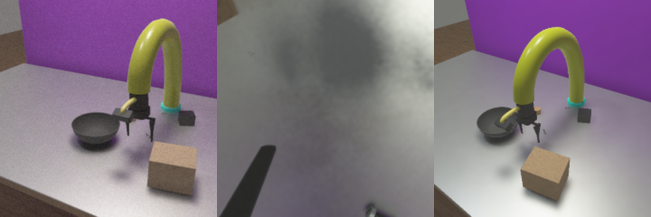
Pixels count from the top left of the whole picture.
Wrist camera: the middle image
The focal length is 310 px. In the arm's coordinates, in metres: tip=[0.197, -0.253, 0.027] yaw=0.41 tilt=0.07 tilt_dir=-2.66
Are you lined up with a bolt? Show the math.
Bolt: pixel (378, 216)
Spot straight below the gripper: (368, 99)
Error right in the picture ≈ 0.010 m
Error up in the picture ≈ -0.093 m
Picture right, in the arm's axes = (cos(yaw), sin(yaw)) = (cos(0.41), sin(0.41)) = (0.917, 0.399)
Picture up, in the arm's axes = (-sin(yaw), cos(yaw)) = (-0.399, 0.917)
Move = error right · picture right + error up · picture up = 0.010 · (0.917, 0.399) + (-0.093) · (-0.399, 0.917) = (0.046, -0.081) m
Target = tip + move = (0.197, -0.253) + (0.046, -0.081) = (0.243, -0.334) m
Length of the move = √(0.046² + (-0.081)²) = 0.093 m
Lined up (within 0.02 m)? 0.093 ≥ 0.02, so no
